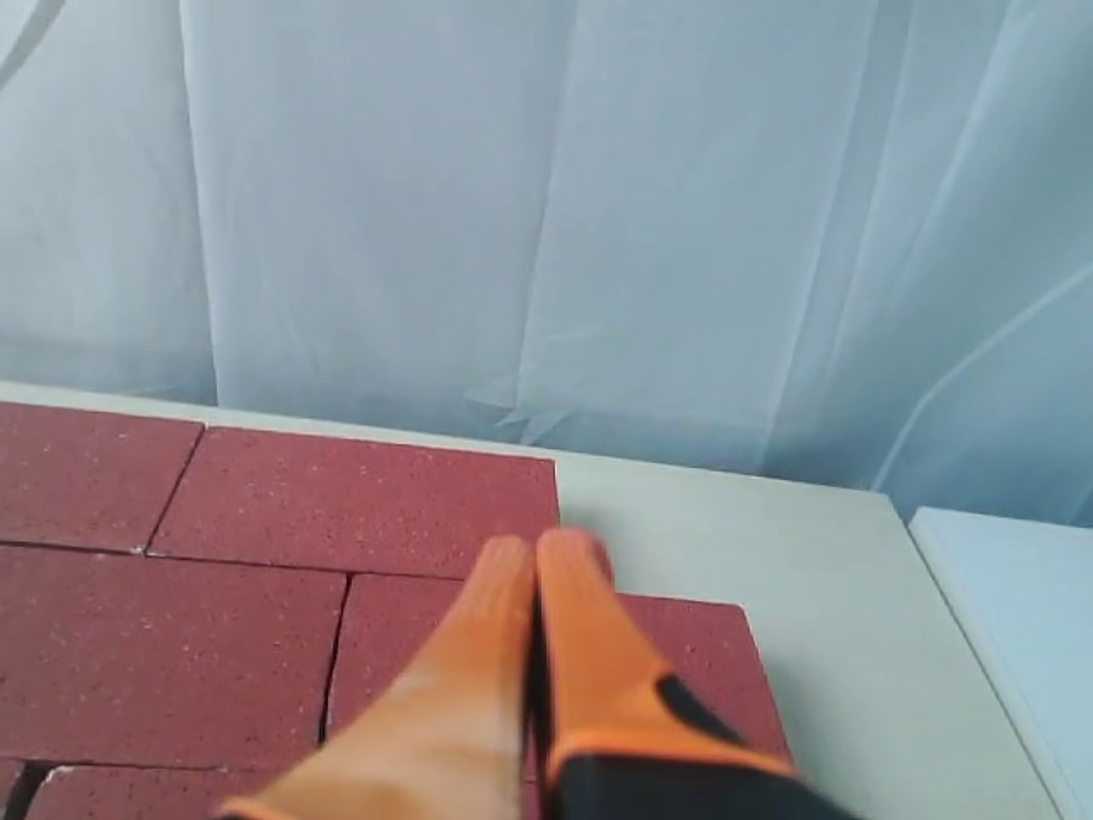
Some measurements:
the bricks z distance from camera (centimeters):
54.0
one of the bricks span (centimeters):
23.5
